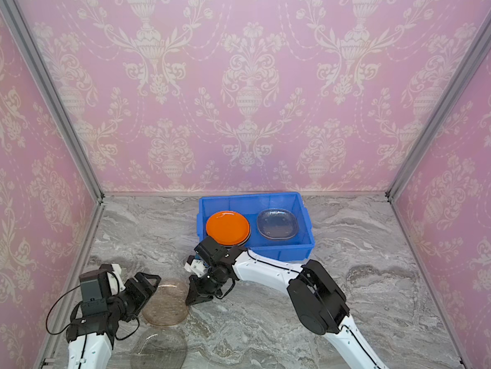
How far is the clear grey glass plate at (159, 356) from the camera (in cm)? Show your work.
Actual size ≈ 15.4 cm
Edges: (131, 356), (187, 356)
Size in the image = 187 - 131 = 56 px
Focal length ≈ 310 px
Depth = focal length × actual size / size in the image = 310 × 15.4 / 56 = 85.2 cm
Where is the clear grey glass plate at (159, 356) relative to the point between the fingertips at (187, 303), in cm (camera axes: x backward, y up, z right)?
9.0, -12.4, -6.5
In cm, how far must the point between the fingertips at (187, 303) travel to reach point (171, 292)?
6.9
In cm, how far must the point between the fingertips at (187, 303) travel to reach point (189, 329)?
8.0
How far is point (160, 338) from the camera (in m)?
0.879
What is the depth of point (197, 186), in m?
1.256
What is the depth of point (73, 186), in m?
1.115
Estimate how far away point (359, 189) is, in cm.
127.4
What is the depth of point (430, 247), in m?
1.054
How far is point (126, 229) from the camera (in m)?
1.130
